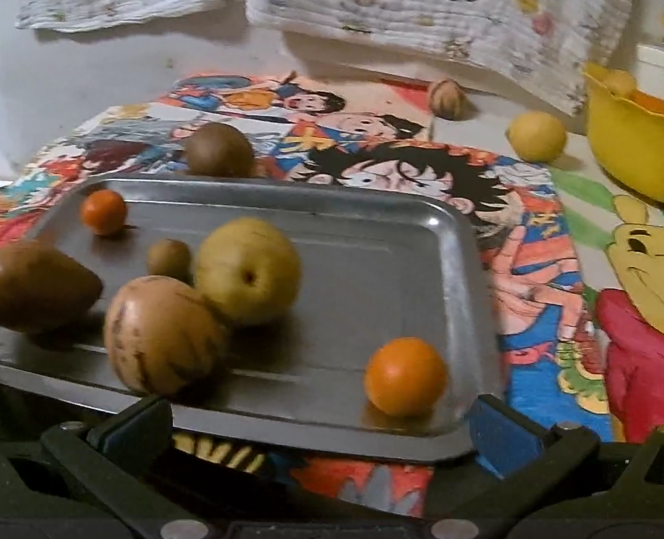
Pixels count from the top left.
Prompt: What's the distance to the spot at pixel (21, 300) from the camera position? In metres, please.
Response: ~0.203 m.

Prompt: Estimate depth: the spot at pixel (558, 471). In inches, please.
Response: ~2.7 in.

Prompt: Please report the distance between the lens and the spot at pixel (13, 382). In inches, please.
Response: ~7.2 in.

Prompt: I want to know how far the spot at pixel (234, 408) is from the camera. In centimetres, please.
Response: ~20.0 cm.

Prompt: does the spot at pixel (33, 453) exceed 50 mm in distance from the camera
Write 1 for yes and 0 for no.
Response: 1

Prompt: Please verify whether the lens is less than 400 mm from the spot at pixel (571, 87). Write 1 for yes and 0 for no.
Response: 0

